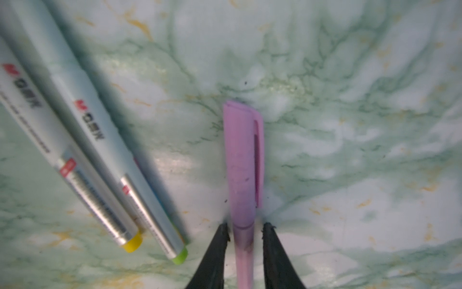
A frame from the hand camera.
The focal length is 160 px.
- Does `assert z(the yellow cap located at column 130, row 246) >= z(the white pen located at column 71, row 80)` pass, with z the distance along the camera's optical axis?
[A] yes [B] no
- A
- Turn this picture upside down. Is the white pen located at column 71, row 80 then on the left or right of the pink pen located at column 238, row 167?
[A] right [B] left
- A
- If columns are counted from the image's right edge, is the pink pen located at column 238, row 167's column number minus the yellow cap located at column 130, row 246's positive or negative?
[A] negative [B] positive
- A
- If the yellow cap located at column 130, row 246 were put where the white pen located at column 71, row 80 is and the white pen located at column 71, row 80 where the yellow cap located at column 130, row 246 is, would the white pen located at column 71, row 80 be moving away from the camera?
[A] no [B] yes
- B
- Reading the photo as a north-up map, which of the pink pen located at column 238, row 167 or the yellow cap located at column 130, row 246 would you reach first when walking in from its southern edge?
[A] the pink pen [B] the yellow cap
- B
